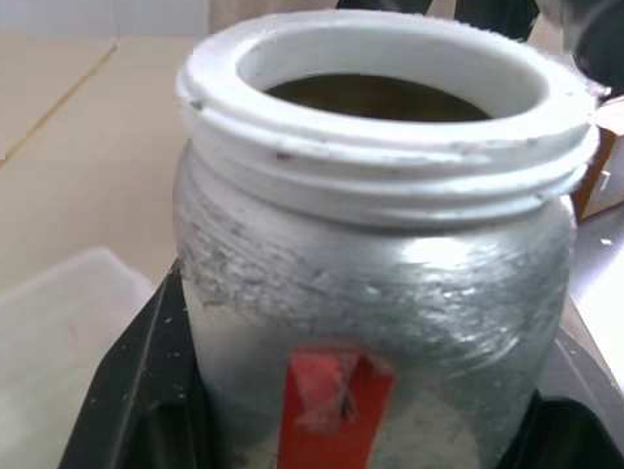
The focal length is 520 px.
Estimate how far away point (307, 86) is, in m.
0.067
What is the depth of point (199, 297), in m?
0.058
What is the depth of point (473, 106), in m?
0.064
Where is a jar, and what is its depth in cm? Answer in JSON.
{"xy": [333, 264], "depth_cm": 5.2}
